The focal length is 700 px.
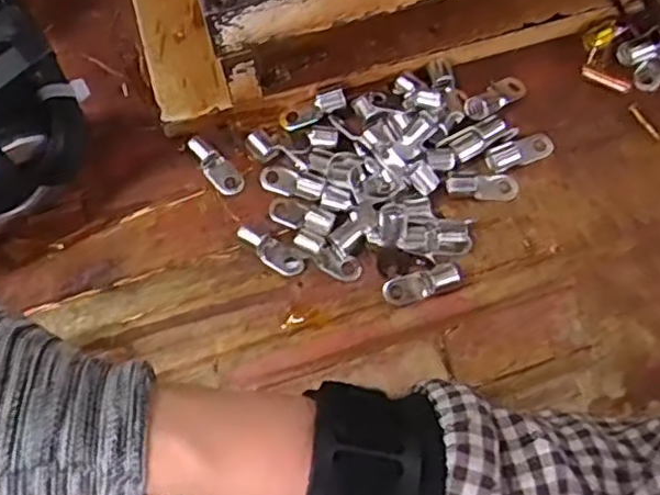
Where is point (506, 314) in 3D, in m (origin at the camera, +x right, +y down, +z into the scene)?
(0.075, 0.028, 0.301)

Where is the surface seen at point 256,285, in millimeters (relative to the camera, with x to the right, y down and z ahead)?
(-32, 17, 309)

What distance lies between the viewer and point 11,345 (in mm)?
215

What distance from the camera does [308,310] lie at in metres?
0.304

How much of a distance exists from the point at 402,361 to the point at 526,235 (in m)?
0.080

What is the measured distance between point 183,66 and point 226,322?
0.121 metres

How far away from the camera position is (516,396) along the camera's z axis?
292 millimetres

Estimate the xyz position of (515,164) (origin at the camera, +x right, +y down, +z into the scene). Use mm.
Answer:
(83, -38, 318)

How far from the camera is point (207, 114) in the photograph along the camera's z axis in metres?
0.319

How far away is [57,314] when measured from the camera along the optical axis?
0.305 meters

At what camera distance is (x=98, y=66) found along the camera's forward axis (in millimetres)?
342

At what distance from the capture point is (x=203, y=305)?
0.305m

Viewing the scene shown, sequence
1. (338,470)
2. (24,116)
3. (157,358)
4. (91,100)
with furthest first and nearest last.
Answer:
1. (91,100)
2. (157,358)
3. (24,116)
4. (338,470)

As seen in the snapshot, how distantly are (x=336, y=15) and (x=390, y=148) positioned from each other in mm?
66

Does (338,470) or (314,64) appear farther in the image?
(314,64)

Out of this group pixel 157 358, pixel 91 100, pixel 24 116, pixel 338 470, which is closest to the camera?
pixel 338 470

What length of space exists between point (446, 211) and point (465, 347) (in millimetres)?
61

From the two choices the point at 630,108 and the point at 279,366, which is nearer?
the point at 279,366

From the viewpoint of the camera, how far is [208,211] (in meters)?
0.319

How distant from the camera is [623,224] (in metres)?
0.312

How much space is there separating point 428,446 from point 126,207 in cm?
17.4

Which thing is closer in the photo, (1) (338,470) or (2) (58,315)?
(1) (338,470)

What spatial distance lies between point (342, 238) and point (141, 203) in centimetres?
9.4
